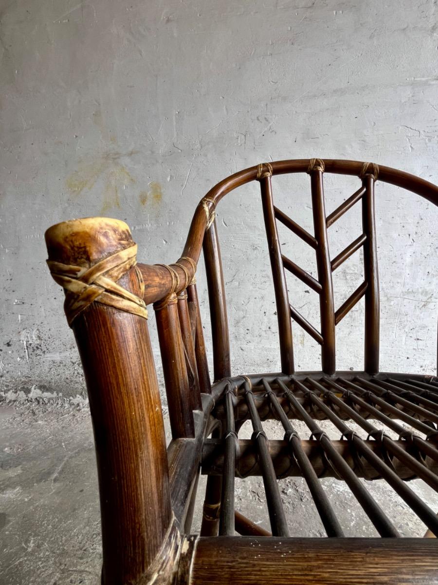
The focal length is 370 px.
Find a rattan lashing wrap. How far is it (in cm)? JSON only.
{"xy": [100, 283], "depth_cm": 21.6}
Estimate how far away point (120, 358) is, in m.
0.226
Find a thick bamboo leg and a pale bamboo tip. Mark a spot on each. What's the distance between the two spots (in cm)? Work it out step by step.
Thick bamboo leg: at (211, 500), depth ≈ 56.9 cm
Pale bamboo tip: at (86, 240), depth ≈ 21.4 cm
Gap across the image ≈ 35.4 cm
Depth gap = 56.9 − 21.4 = 35.5 cm
Total distance = √(gap across the image² + depth gap²) = √(35.4² + 35.5²) = 50.1 cm
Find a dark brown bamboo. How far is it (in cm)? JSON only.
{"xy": [324, 274], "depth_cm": 63.7}
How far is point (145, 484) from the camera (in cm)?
24.0
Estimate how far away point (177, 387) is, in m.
0.380
